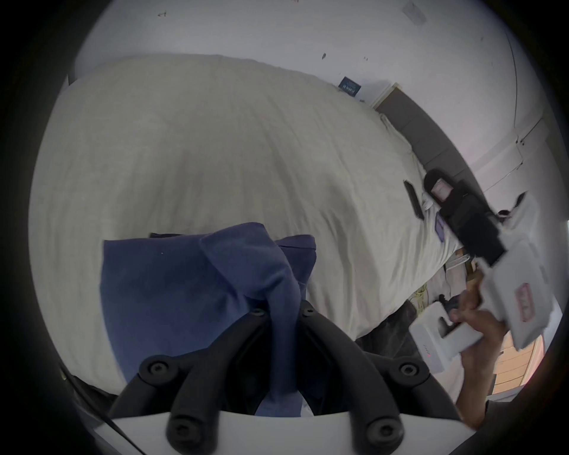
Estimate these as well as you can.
1. Quick check: how far is the spot at pixel x=199, y=294 from the spot at pixel x=375, y=212 (centimetres)? Format: JSON
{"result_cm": 37.6}
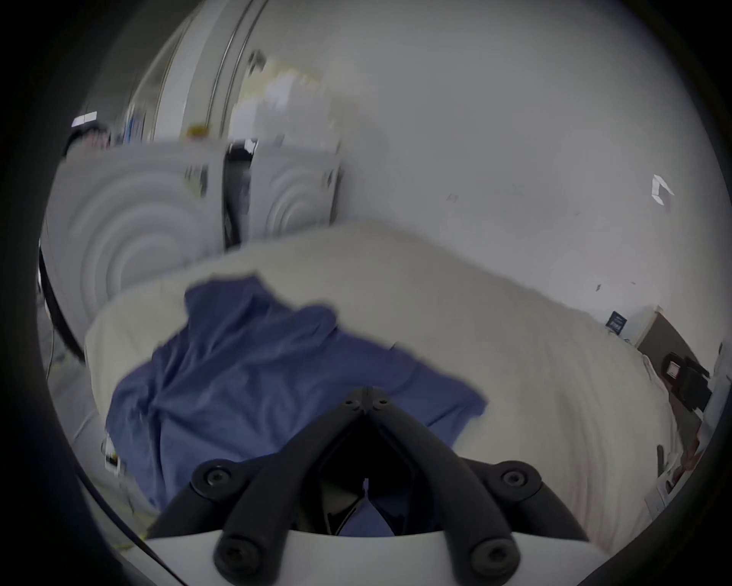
2. Quick check: how far is the spot at pixel x=304, y=418 from the spot at pixel x=288, y=166 (centimetres)? Format: JSON
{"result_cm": 82.1}
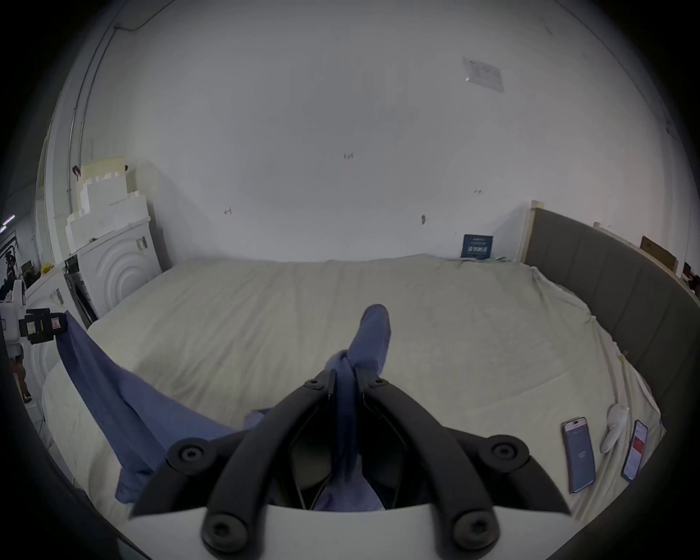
3. Quick check: how far is the spot at pixel x=371, y=242 from the spot at pixel x=310, y=401 (centimetres)? Format: JSON
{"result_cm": 92.9}
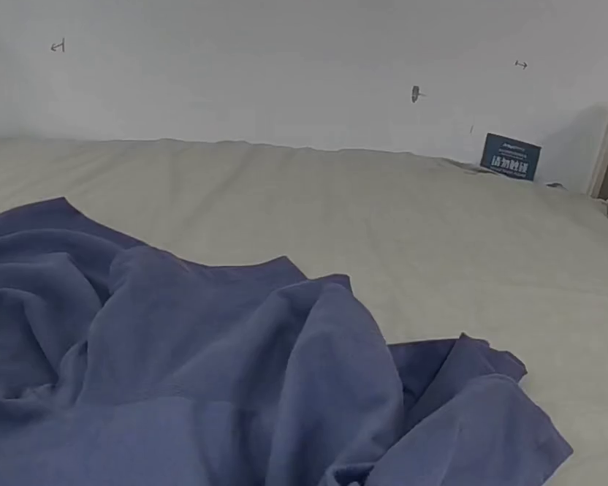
4. Quick check: how far is the spot at pixel x=90, y=417 from the spot at pixel x=553, y=94 (centimetres)? Format: JSON
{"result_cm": 127.2}
